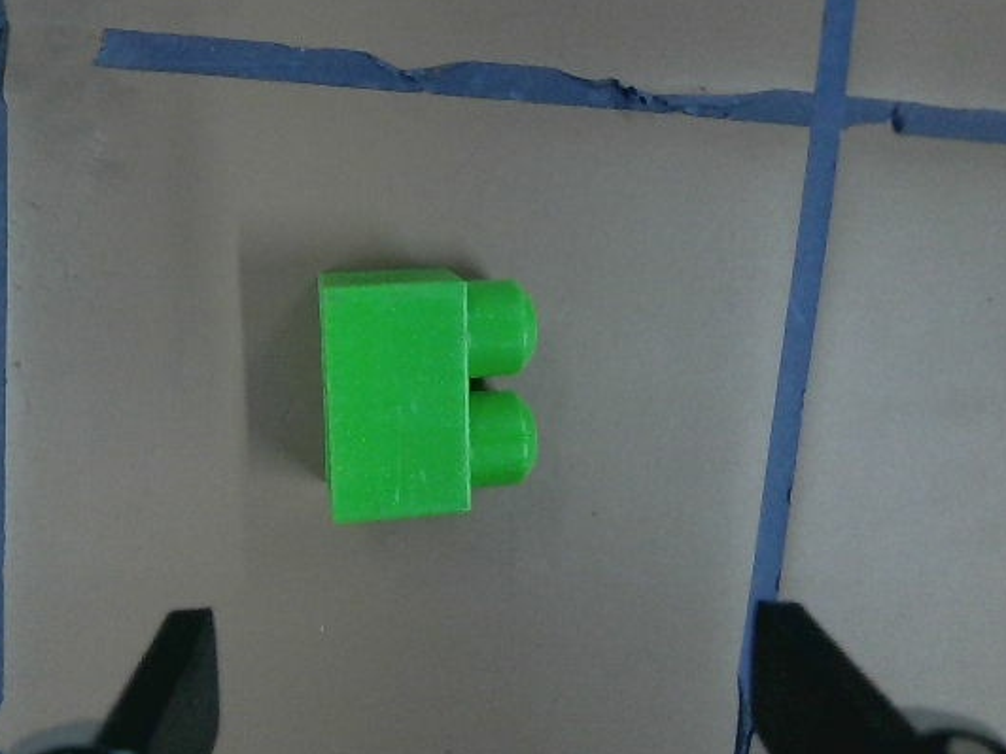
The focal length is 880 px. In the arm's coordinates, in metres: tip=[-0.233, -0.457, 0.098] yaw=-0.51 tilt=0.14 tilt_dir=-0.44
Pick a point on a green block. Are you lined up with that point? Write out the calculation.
Green block: at (416, 439)
Where the gripper would land: (424, 506)
Gap right in the picture ≈ -0.002 m
Gap up in the picture ≈ 0.018 m
Picture right, in the arm's axes = (cos(yaw), sin(yaw)) = (cos(-0.51), sin(-0.51)) = (0.873, -0.488)
Picture up, in the arm's axes = (-sin(yaw), cos(yaw)) = (0.488, 0.873)
Move = gap right * picture right + gap up * picture up = -0.002 * (0.873, -0.488) + 0.018 * (0.488, 0.873) = (0.007, 0.017) m
New position = tip + move = (-0.233, -0.457) + (0.007, 0.017) = (-0.226, -0.440) m
Length of the move = sqrt(0.007^2 + 0.017^2) = 0.018 m
Lined up (within 0.02 m)? 0.018 < 0.02, so yes
